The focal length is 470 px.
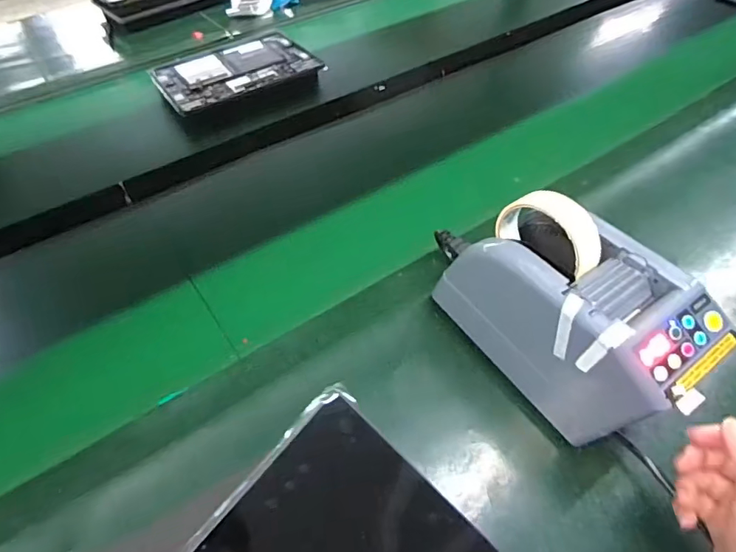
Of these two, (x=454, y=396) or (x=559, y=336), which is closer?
(x=559, y=336)

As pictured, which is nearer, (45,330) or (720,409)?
(720,409)

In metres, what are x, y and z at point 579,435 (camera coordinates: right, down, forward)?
(0.181, 0.138, 0.421)

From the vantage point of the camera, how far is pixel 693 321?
37.1cm

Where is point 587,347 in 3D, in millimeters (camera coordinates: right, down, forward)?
(164, 54, 367)

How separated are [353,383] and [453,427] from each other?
103mm

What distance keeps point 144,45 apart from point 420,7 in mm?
651

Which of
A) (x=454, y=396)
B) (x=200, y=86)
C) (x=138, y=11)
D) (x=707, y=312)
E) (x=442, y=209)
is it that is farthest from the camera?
(x=138, y=11)

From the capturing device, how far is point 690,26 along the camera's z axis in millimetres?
1040

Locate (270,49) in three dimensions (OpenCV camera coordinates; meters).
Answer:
(-0.174, -0.401, 0.831)

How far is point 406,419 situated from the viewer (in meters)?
0.45

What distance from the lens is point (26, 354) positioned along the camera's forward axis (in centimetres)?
66.2

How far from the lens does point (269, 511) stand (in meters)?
0.30

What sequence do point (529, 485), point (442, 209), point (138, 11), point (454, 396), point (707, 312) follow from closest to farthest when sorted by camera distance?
point (707, 312)
point (529, 485)
point (454, 396)
point (442, 209)
point (138, 11)

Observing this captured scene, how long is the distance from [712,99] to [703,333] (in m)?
0.64

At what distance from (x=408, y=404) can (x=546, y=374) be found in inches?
5.06

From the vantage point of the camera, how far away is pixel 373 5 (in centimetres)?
112.3

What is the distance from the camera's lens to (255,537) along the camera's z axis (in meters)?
0.29

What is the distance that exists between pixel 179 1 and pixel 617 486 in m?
1.10

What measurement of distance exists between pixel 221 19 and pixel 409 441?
2.996 feet

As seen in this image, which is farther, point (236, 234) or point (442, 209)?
point (236, 234)

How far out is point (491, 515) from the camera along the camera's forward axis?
1.343ft

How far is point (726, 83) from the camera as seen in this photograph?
32.60 inches
